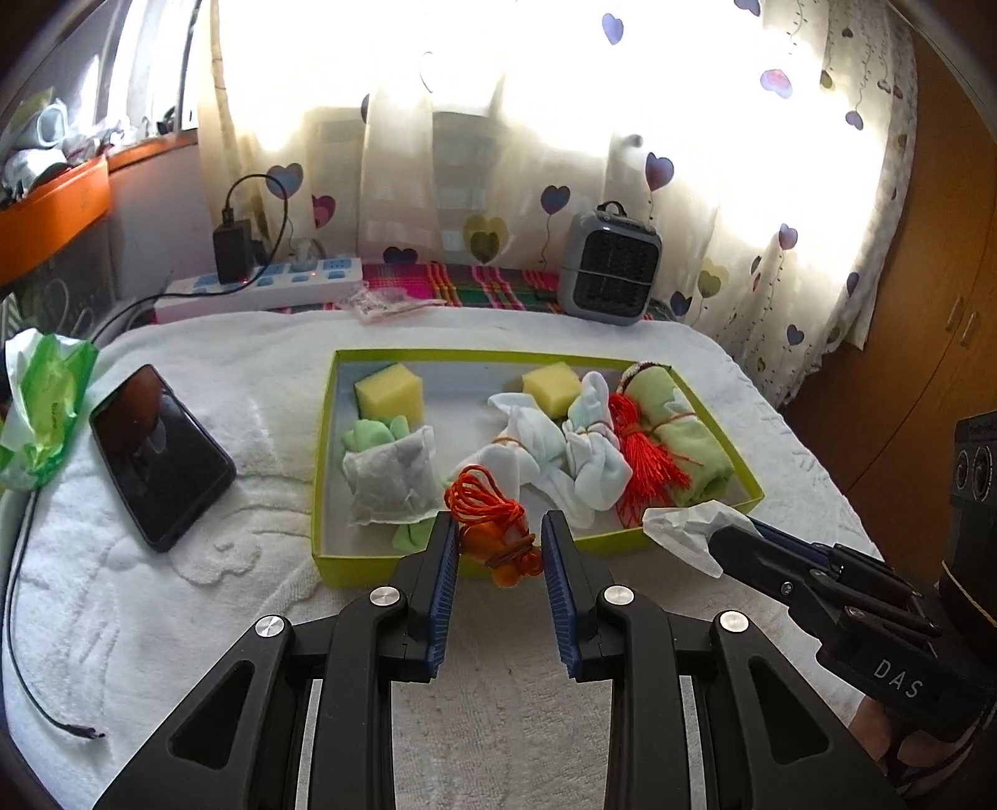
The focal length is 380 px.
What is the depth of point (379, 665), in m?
0.061
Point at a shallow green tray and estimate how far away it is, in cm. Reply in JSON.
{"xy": [323, 498], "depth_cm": 17.4}
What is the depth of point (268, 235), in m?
0.379
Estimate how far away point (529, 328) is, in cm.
39.5
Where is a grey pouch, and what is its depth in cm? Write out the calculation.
Position in the image: (392, 476)
Opposite edges: (386, 444), (405, 524)
Span in the image = sqrt((405 - 386)^2 + (524 - 444)^2) = 82 px
Actual span: about 4.0 cm
Distance from the camera = focal length * actual span / span in the image = 380 * 4.0 / 82 = 18.5 cm
